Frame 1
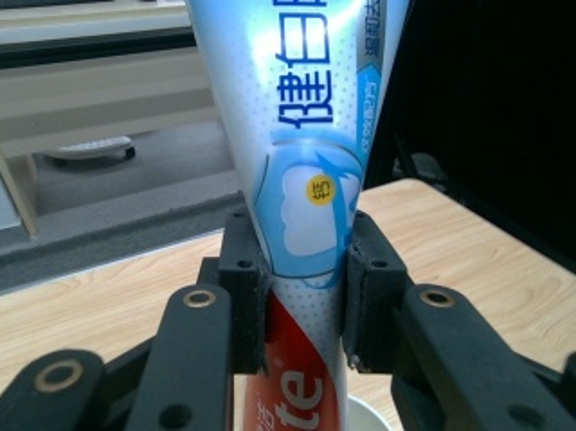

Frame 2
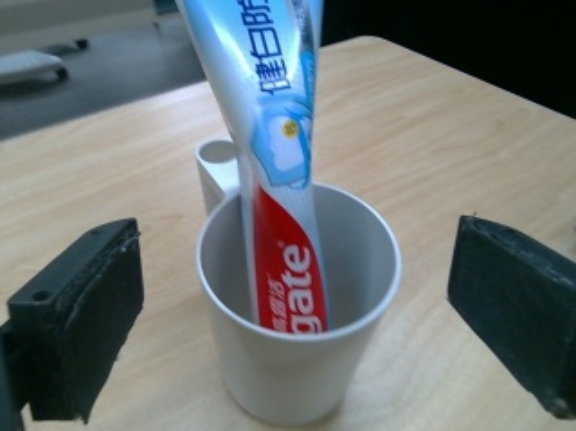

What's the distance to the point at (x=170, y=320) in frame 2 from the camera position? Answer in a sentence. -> The point at (x=170, y=320) in frame 2 appears at a camera distance of 0.229 meters.
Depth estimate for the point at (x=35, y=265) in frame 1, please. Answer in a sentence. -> Measured from the camera, the point at (x=35, y=265) in frame 1 is 1.288 meters away.
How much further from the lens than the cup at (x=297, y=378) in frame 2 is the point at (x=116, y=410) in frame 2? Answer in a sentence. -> Depth-wise, the point at (x=116, y=410) in frame 2 exceeds the cup at (x=297, y=378) in frame 2 by 0.043 meters.
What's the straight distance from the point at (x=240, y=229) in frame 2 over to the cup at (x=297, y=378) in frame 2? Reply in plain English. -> Straight-line distance, the point at (x=240, y=229) in frame 2 to the cup at (x=297, y=378) in frame 2: 0.063 meters.
